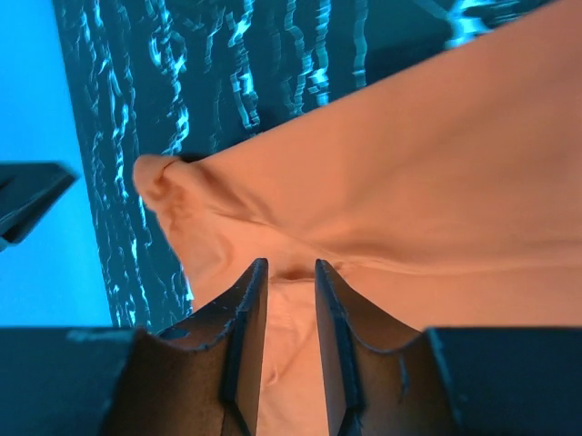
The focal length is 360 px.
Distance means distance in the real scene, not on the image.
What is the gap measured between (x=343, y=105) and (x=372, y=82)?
2.1 cm

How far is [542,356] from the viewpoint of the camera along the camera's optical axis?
0.107 ft

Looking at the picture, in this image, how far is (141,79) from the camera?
35.5cm

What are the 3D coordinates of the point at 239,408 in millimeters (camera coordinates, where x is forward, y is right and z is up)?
(74, -11, -39)

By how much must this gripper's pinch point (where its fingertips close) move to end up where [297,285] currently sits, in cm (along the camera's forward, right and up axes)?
(12.0, 0.4, -2.9)

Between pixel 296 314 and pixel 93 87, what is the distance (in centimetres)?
36.6

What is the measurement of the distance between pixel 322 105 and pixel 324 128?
0.051 ft

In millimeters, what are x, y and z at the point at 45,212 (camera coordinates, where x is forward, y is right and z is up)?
(295, -208, 8)

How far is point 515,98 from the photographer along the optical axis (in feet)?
0.538

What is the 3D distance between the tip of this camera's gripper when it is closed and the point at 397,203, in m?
0.093

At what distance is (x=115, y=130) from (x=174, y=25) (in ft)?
0.518

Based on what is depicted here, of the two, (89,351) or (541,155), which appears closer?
(89,351)

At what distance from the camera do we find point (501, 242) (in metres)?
0.180

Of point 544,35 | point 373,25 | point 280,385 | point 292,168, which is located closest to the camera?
point 544,35

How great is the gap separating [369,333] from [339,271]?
6.79 inches

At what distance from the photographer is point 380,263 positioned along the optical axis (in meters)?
0.227

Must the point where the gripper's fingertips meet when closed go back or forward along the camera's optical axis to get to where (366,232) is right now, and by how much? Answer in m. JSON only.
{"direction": "forward", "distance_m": 0.078}

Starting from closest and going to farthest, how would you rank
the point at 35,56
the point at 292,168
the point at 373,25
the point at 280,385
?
1. the point at 373,25
2. the point at 292,168
3. the point at 280,385
4. the point at 35,56

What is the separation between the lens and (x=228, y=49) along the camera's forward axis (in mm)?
273

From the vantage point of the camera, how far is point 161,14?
31.4 cm

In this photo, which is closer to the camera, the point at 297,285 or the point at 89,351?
the point at 89,351

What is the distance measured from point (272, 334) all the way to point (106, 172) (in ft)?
0.996

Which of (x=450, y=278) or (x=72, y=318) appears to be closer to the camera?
(x=450, y=278)

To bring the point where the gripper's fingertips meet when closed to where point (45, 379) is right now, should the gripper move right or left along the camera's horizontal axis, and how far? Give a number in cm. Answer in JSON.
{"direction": "left", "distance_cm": 2.1}

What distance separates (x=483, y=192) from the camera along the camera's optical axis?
0.181m

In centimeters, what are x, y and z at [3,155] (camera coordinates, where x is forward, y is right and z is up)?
(46.2, -38.3, 8.7)

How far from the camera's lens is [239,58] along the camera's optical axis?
26.8 cm
